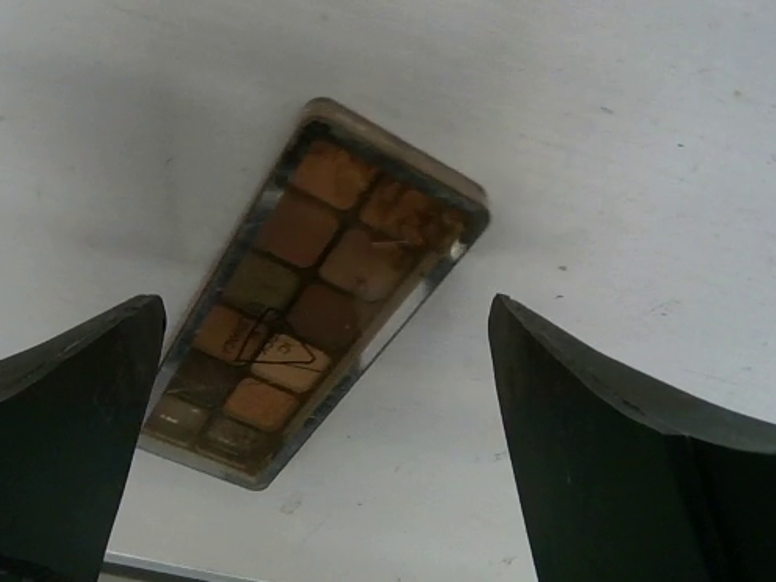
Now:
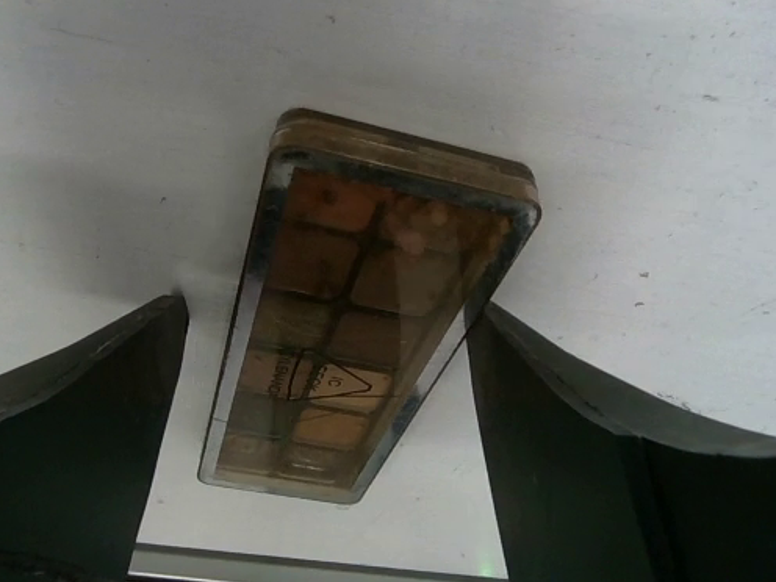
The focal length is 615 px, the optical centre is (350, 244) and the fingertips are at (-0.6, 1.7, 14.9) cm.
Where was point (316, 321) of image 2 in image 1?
[283, 288]
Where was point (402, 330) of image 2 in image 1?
[352, 311]
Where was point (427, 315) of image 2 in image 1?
[378, 300]
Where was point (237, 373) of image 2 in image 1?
[198, 327]
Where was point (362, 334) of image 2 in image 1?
[318, 307]
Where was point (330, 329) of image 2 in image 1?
[293, 298]
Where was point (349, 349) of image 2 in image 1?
[304, 321]
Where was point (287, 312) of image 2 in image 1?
[260, 274]
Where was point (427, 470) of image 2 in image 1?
[332, 462]
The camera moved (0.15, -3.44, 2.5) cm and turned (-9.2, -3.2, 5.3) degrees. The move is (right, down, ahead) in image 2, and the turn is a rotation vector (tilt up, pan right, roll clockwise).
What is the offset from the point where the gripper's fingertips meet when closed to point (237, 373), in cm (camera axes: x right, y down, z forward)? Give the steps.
Match in image 1: (198, 327)
Lens distortion: small
Corrected for the turn = (198, 327) rotated by (9.2, 3.2, -5.3) degrees = (239, 239)
Disparity in y = 239 - 373 = -134 px
Pixels from centre = 239 - 244 = -5 px
Depth = (focal length * move down - pixels from centre * move ahead) / disparity = (615 * (-3.44) - (-5) * 2.5) / (-134) = (-2115.6 - (-12.5)) / (-134) = -2103.1 / (-134) = 15.7 cm
Right of the camera = (x - centre x) * depth / focal length = (237 - 350) * 15.7 / 615 = -2.9 cm
Down from the camera = (y - centre y) * depth / focal length = (373 - 244) * 15.7 / 615 = 3.3 cm
From the fingertips = (right, down, depth) - fingertips = (-2.9, 3.3, 15.7) - (-0.6, 1.7, 14.9) = (-2.3, 1.6, 0.8) cm
Between the fingers? maybe
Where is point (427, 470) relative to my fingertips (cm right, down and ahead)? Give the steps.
Match in image 1: (332, 462)
Lens distortion: small
Corrected for the turn = (332, 462) rotated by (9.2, 3.2, -5.3) degrees = (381, 355)
Disparity in y = 355 - 470 = -115 px
Pixels from centre = 355 - 244 = 111 px
Depth = (focal length * move down - pixels from centre * move ahead) / disparity = (615 * (-3.44) - 111 * 2.5) / (-115) = (-2115.6 - 277.5) / (-115) = -2393.1 / (-115) = 20.8 cm
Right of the camera = (x - centre x) * depth / focal length = (427 - 350) * 20.8 / 615 = 2.6 cm
Down from the camera = (y - centre y) * depth / focal length = (470 - 244) * 20.8 / 615 = 7.6 cm
From the fingertips = (right, down, depth) - fingertips = (2.6, 7.6, 20.8) - (-0.6, 1.7, 14.9) = (3.2, 5.9, 5.9) cm
Between the fingers? no
